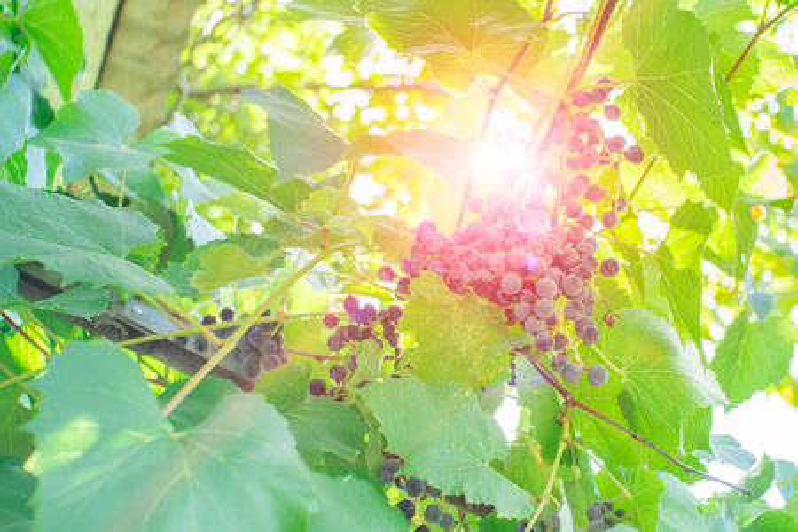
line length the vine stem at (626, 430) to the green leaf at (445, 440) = 5 inches
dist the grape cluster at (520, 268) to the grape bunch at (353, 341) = 6 inches
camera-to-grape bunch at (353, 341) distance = 24 inches
